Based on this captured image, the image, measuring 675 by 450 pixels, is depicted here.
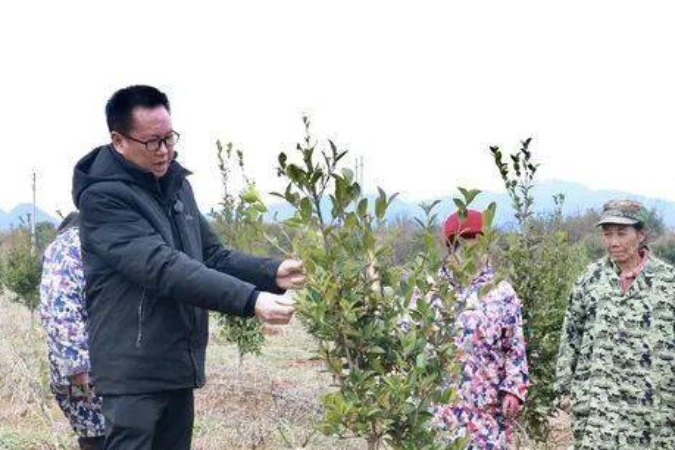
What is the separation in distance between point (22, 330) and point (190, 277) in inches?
476

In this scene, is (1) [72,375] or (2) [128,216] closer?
(2) [128,216]

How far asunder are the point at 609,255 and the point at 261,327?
4870 mm

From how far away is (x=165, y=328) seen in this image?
327 cm

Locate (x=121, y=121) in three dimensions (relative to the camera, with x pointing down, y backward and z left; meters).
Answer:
(-0.33, -3.27, 0.71)

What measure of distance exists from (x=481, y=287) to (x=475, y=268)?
14.4 inches

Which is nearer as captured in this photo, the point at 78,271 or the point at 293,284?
the point at 293,284

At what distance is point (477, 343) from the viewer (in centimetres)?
462

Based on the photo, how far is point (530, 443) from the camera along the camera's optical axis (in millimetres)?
7590

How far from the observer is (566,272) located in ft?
21.9

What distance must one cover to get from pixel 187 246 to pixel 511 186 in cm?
233

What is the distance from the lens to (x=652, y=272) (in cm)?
445

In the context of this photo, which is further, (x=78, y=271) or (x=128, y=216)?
(x=78, y=271)

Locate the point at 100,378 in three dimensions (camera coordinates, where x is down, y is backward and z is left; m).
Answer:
(0.52, -3.25, 0.80)

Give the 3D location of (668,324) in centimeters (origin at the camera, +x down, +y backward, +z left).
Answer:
(45, -437, -149)

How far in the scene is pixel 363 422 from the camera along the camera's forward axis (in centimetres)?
318

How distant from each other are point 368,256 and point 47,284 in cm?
193

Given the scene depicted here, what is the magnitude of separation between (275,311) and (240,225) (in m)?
6.49

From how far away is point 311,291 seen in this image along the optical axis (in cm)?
317

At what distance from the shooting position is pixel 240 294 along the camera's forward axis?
298 cm

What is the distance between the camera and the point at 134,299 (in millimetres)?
3235
